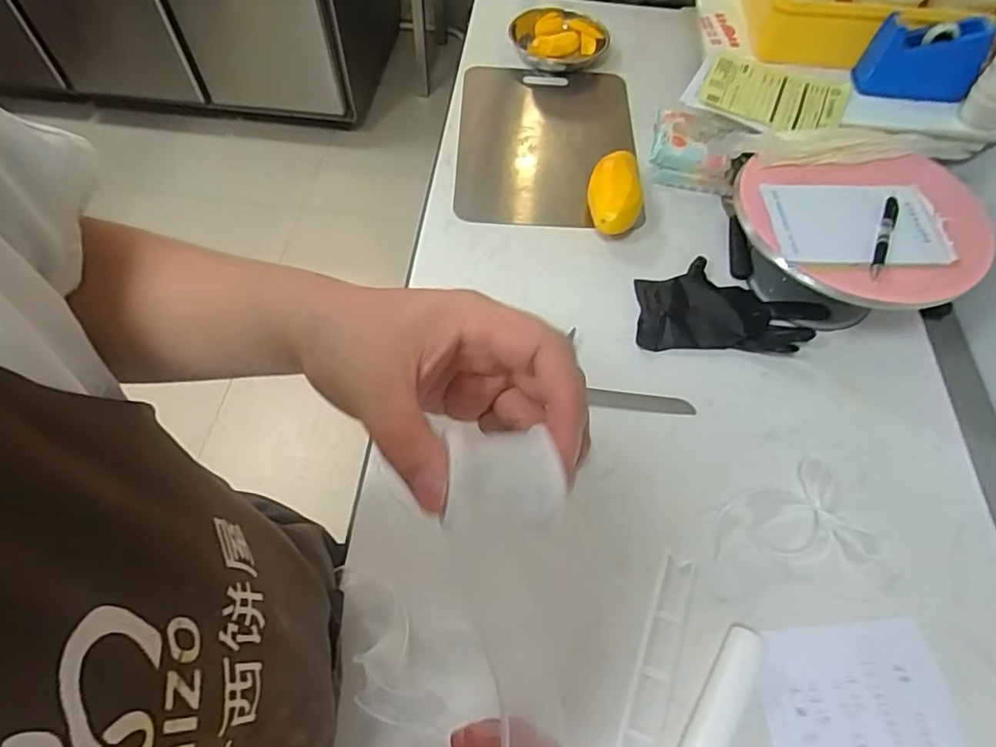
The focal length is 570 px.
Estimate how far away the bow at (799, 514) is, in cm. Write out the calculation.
Edge pixels: (716, 539), (877, 539)
Physical span across the view ~ 17.5 cm
Span in pixels = 877 - 716 = 161 px
Depth = focal length * physical span / span in pixels = 570 * 17.5 / 161 = 62.0 cm
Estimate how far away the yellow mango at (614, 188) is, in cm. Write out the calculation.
Edge pixels: (614, 151), (614, 237)
Physical span across the view ~ 12.7 cm
Span in pixels = 237 - 151 = 86 px
Depth = focal length * physical span / span in pixels = 570 * 12.7 / 86 = 84.2 cm
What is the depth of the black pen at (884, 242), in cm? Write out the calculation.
Edge pixels: (895, 196), (874, 278)
Physical span across the view ~ 9.6 cm
Span in pixels = sqrt((895 - 874)**2 + (278 - 196)**2) = 85 px
Depth = focal length * physical span / span in pixels = 570 * 9.6 / 85 = 64.4 cm
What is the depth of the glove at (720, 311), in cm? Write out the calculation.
Edge pixels: (638, 306), (828, 310)
Physical span across the view ~ 25.4 cm
Span in pixels = sqrt((828 - 638)**2 + (310 - 306)**2) = 190 px
Depth = focal length * physical span / span in pixels = 570 * 25.4 / 190 = 76.2 cm
